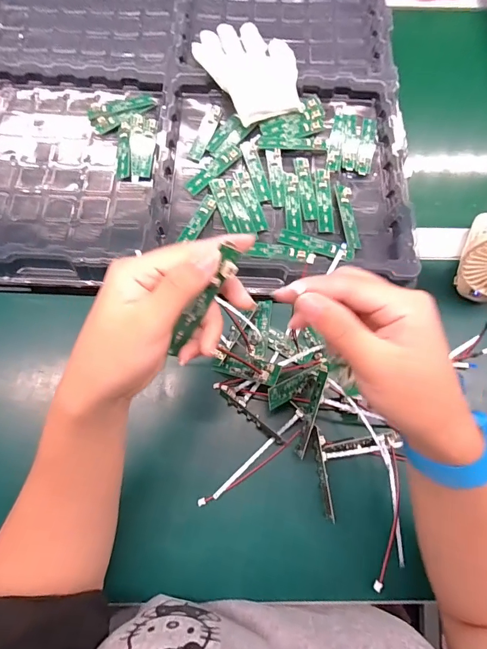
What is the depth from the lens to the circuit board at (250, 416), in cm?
37.8
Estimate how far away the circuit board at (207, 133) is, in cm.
45.3
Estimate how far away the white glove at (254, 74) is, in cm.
47.5
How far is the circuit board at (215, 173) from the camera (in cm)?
43.7
